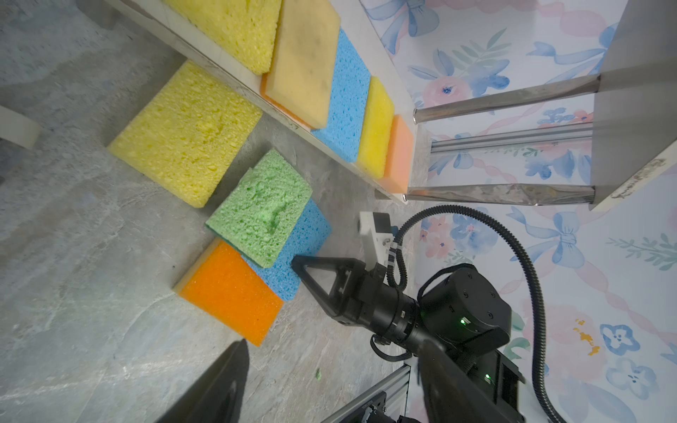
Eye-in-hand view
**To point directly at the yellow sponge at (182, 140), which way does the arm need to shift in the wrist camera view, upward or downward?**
up

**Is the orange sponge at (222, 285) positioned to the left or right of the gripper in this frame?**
left

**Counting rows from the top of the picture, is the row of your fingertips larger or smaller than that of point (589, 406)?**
smaller

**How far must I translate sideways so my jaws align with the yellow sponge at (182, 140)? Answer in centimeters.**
left: 12.8

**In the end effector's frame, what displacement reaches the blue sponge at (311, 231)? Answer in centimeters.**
left: 2.6, down: 7.4, forward: 22.1

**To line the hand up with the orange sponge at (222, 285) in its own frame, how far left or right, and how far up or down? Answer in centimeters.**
left: 10.9, down: 7.6

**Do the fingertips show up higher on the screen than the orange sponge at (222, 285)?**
no

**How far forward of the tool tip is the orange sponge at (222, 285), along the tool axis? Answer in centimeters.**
12.4

